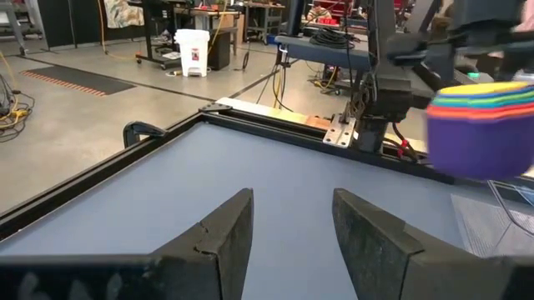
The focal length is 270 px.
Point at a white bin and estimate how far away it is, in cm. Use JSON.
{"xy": [192, 38], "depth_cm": 361.5}
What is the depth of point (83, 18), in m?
4.63
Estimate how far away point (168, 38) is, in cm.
452.1
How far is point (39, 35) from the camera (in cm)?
459.1
